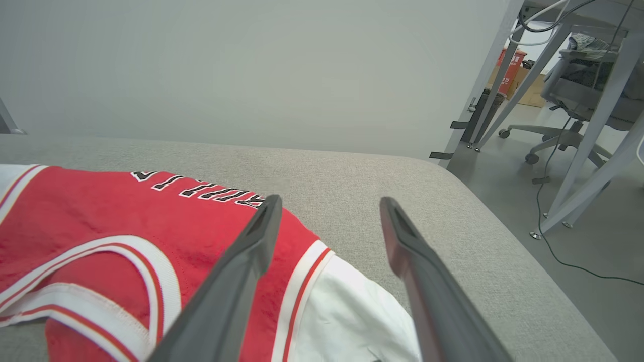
The surface at [518, 201] lies at roughly 120.8 cm from the camera.
The surface at [283, 160] lies at roughly 38.4 cm from the camera.
The surface at [409, 59] lies at roughly 50.1 cm from the camera.
The surface at [275, 110] lies at roughly 55.7 cm from the camera.
The surface at [373, 50] lies at roughly 49.0 cm from the camera.
The surface at [377, 157] lies at roughly 44.3 cm from the camera.
The estimated distance from the surface at [409, 59] to the surface at [518, 201] is 113.0 cm.
The distance separating the surface at [430, 128] and the surface at [275, 110] is roughly 36.6 cm.
